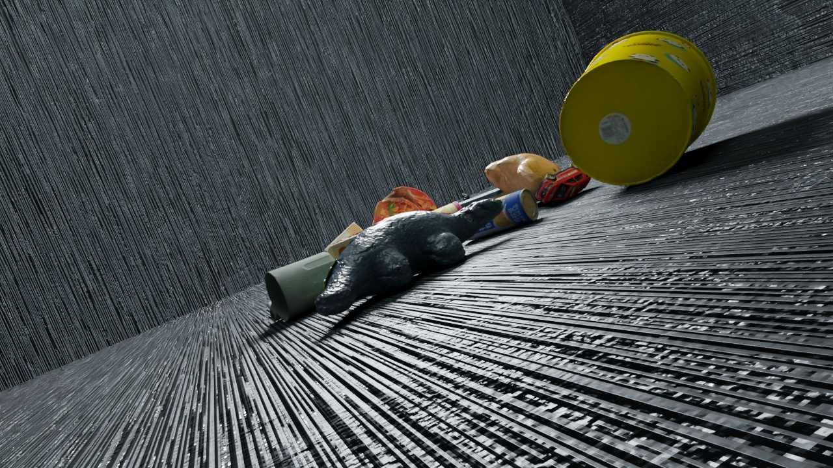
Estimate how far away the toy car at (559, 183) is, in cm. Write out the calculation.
Edge pixels: (535, 197), (590, 178)
Real size ~ 10.4 cm
Apparent size = sqrt((590 - 535)**2 + (197 - 178)**2) = 58 px
Focal length ~ 600 px
Distance = focal length * real size / apparent size = 600 * 10.4 / 58 = 107.6 cm
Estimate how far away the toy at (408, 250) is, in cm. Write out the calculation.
Edge pixels: (325, 282), (502, 205)
Real size ~ 27.1 cm
Apparent size = sqrt((502 - 325)**2 + (282 - 205)**2) = 193 px
Distance = focal length * real size / apparent size = 600 * 27.1 / 193 = 84.2 cm
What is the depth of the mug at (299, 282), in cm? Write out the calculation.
Edge pixels: (265, 285), (334, 260)
Real size ~ 12.1 cm
Apparent size = sqrt((334 - 265)**2 + (285 - 260)**2) = 73 px
Distance = focal length * real size / apparent size = 600 * 12.1 / 73 = 99.5 cm
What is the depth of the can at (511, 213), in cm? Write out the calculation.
Edge pixels: (469, 238), (538, 216)
Real size ~ 12.1 cm
Apparent size = sqrt((538 - 469)**2 + (238 - 216)**2) = 72 px
Distance = focal length * real size / apparent size = 600 * 12.1 / 72 = 100.8 cm
